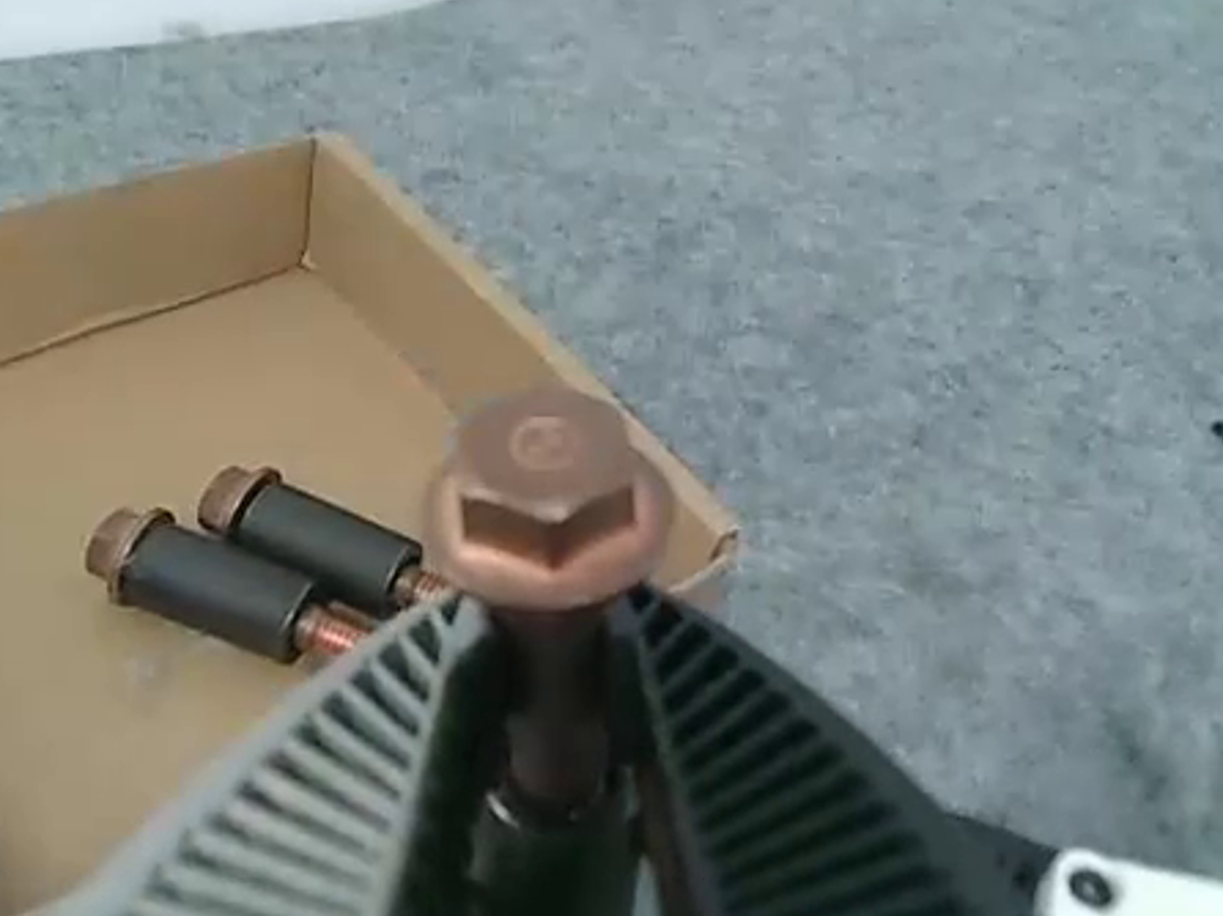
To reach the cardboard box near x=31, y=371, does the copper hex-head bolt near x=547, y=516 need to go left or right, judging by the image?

left

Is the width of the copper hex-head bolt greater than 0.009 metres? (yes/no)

yes

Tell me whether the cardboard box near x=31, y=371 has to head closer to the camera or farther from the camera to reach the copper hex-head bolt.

closer

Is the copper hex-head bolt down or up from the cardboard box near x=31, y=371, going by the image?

down

